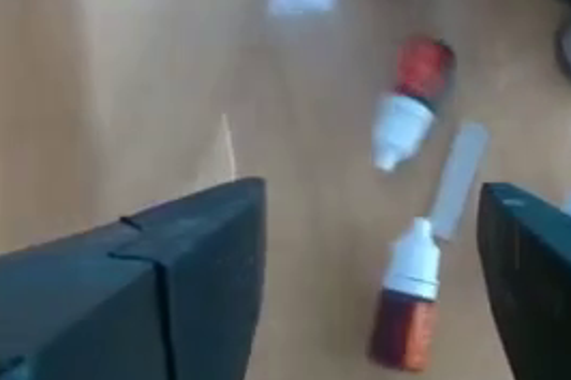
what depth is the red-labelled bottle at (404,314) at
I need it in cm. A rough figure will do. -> 22
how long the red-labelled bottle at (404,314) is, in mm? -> 49
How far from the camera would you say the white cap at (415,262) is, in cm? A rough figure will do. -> 23
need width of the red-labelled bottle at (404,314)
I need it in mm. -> 17
